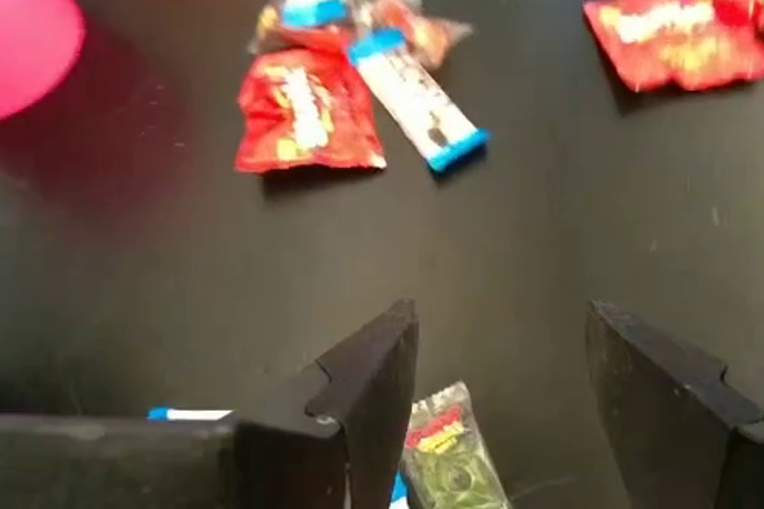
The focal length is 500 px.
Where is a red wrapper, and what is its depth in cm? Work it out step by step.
Position in the image: (667, 40)
Endpoints: (605, 50), (749, 26)
Size in the image = √((749 − 605)² + (50 − 26)²) = 146 px
Actual size ≈ 8.5 cm
Distance = focal length × actual size ÷ size in the image = 500 × 8.5 ÷ 146 = 29.1 cm
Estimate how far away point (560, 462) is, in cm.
20.4
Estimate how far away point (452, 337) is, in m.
0.223
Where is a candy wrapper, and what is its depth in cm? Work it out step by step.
Position in the image: (448, 468)
Endpoints: (407, 473), (483, 445)
Size in the image = √((483 − 407)² + (473 − 445)²) = 81 px
Actual size ≈ 3.3 cm
Distance = focal length × actual size ÷ size in the image = 500 × 3.3 ÷ 81 = 20.4 cm
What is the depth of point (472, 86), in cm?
27.4
